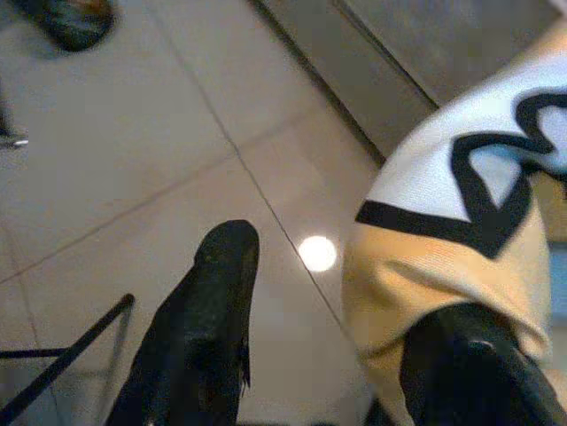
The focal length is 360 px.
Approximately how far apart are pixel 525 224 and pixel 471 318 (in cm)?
4.1

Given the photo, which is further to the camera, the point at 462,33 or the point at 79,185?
the point at 79,185

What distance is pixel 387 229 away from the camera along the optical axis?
0.299 feet

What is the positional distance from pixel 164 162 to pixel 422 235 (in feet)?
2.726

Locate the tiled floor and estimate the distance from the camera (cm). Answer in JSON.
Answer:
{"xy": [133, 151], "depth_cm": 85.5}

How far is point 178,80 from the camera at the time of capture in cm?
88.2

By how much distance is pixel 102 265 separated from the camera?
31.93 inches

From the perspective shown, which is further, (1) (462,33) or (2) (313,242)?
(2) (313,242)

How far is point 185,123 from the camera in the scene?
857 millimetres

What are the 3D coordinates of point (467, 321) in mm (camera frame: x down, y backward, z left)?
(20, -65, -33)

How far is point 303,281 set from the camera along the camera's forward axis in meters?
0.749

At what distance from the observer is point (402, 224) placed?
0.296 ft

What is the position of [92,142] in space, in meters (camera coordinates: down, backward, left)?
(-0.173, -0.870, 0.470)

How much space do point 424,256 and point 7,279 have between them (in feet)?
3.345

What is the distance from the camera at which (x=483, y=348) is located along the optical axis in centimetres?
6.1

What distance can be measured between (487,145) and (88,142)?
0.949 m

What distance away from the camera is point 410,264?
0.259 feet

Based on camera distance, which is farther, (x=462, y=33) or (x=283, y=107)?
(x=283, y=107)
